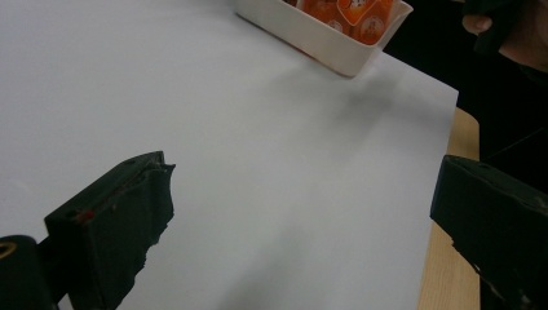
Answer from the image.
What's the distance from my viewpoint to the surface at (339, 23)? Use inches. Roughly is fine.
roughly 14in

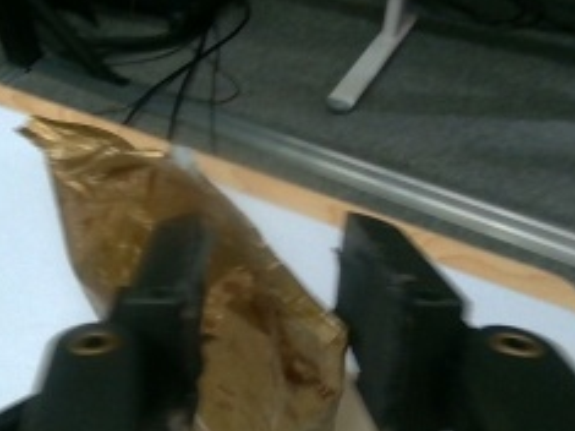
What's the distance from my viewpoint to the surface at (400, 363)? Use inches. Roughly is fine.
roughly 3in

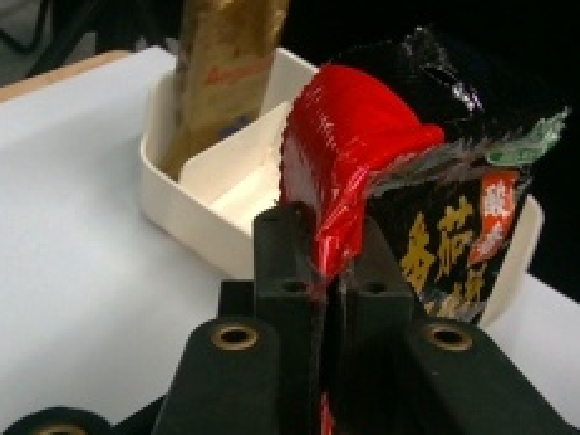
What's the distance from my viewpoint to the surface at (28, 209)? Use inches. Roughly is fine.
roughly 13in

